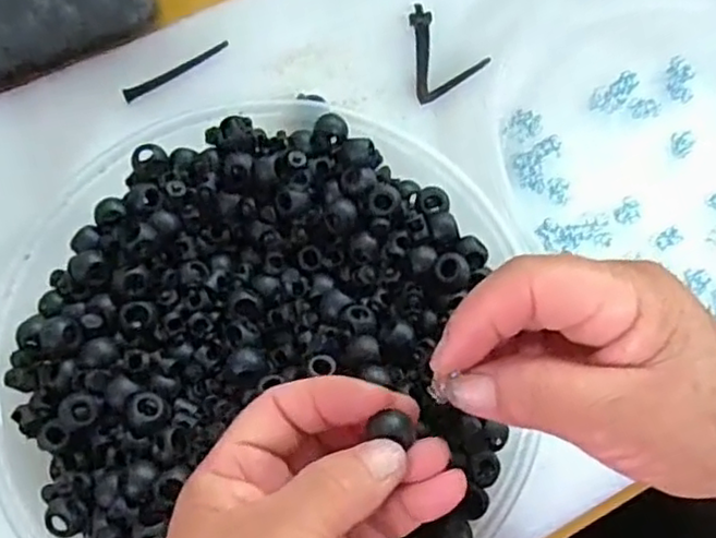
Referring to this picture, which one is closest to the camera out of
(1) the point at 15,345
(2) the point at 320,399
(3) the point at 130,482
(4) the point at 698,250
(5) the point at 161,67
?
(2) the point at 320,399

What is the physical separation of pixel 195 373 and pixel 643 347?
0.183 metres

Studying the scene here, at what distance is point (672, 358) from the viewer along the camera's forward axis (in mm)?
198

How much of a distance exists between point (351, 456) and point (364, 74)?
241mm

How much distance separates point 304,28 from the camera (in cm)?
40.3

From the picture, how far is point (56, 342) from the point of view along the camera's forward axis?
0.967 feet

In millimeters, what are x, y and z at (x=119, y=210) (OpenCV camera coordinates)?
(-108, -26, 322)

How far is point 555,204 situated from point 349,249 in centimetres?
11.3

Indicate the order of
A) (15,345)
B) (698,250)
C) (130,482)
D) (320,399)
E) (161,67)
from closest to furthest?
(320,399)
(130,482)
(15,345)
(698,250)
(161,67)

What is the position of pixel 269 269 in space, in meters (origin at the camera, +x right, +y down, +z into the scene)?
(-0.040, 0.000, 0.324)

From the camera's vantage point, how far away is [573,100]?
38.1 centimetres

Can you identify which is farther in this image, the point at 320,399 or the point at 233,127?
the point at 233,127

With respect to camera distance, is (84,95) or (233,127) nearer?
(233,127)

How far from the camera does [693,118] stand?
38.2cm

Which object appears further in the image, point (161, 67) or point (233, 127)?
point (161, 67)

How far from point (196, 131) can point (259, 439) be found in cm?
16.5

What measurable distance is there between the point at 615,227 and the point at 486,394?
0.176m

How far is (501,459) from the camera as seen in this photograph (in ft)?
0.937

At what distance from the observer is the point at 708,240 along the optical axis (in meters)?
0.356

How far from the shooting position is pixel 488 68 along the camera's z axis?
39.0 centimetres

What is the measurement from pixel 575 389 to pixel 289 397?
93mm

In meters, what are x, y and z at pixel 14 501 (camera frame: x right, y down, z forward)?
(-0.133, 0.090, 0.274)

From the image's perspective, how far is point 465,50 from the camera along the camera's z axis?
15.60 inches
